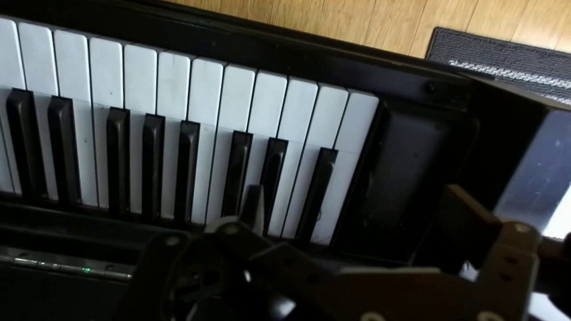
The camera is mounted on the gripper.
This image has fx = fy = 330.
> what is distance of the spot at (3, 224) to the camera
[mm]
Roughly 270 millimetres
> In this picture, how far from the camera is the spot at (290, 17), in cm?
Roughly 95 centimetres
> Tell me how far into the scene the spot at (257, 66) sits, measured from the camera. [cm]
Roughly 26 centimetres
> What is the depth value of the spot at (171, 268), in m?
Roughly 0.09 metres
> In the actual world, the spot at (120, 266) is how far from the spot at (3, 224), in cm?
Roughly 11 centimetres
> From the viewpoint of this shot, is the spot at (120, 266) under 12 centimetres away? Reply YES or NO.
NO
